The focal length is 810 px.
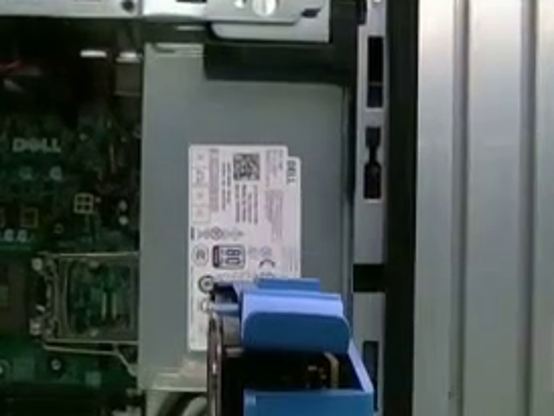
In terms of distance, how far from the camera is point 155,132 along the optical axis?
0.995 feet

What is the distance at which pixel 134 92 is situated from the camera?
41.7cm

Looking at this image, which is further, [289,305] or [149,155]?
[149,155]

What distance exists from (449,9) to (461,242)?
13.5 cm

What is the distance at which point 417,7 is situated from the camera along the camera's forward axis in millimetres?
298

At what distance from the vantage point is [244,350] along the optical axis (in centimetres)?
12.8

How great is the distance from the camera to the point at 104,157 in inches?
17.32

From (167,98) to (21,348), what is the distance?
200 millimetres

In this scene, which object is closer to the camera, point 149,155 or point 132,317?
point 149,155

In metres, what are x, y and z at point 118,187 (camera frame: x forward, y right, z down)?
(0.440, -0.088, -0.011)

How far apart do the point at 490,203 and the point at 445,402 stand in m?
0.117

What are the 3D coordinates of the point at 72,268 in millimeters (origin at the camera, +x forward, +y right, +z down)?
(433, -113, 34)

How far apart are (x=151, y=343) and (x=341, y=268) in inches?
3.04

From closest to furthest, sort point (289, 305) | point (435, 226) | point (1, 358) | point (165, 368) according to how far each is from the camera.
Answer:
point (289, 305) → point (165, 368) → point (1, 358) → point (435, 226)

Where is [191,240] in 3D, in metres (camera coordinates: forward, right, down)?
(0.303, -0.033, 0.012)

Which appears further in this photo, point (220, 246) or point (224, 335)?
point (220, 246)

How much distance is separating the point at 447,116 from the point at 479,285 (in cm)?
9.9

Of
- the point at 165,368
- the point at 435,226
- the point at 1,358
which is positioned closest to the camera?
the point at 165,368

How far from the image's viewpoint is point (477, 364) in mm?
467

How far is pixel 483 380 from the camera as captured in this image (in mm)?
467

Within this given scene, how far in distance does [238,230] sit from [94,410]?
18.3 centimetres

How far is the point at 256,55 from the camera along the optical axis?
30.3 cm

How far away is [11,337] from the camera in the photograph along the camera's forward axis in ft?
1.415
